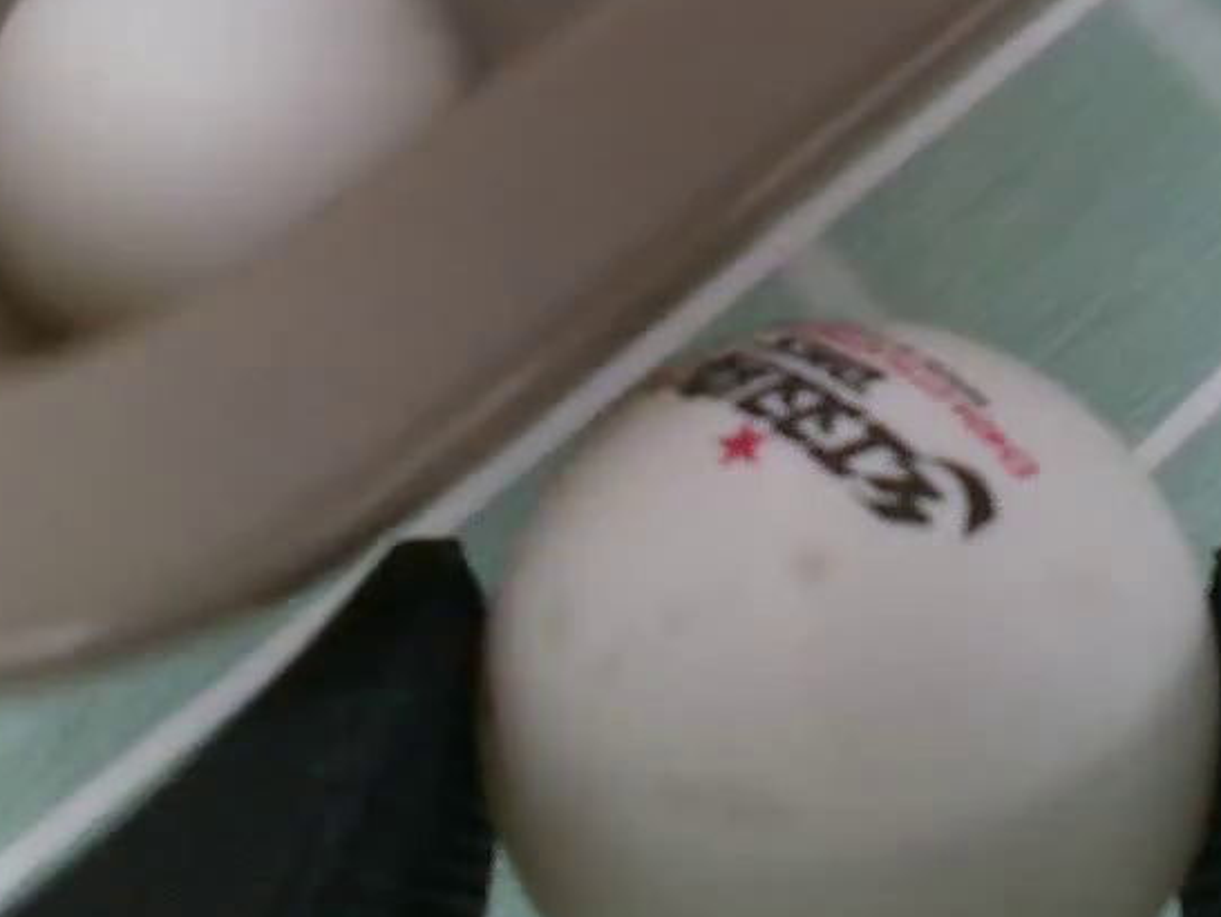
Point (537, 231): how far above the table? 9.1 cm
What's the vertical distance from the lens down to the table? 18.3 cm
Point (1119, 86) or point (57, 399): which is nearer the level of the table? point (1119, 86)
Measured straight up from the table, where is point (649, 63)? 9.2 cm
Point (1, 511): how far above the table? 9.1 cm
